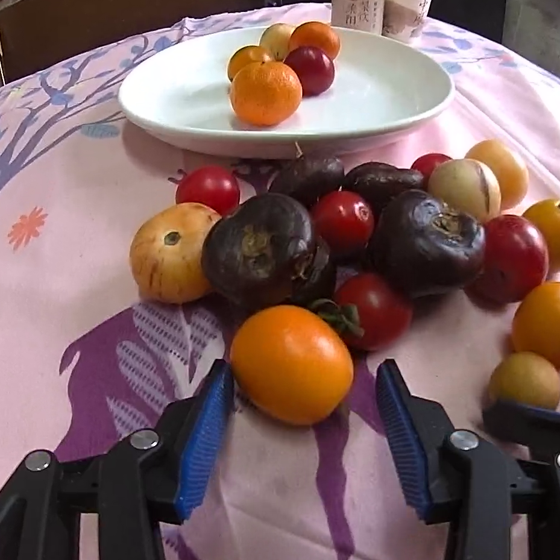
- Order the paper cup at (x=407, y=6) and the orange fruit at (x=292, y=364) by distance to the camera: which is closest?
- The orange fruit.
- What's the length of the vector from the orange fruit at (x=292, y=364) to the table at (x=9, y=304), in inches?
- 6.2in.
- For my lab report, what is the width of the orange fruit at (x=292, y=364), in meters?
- 0.040m.
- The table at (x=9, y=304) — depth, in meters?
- 0.148m.
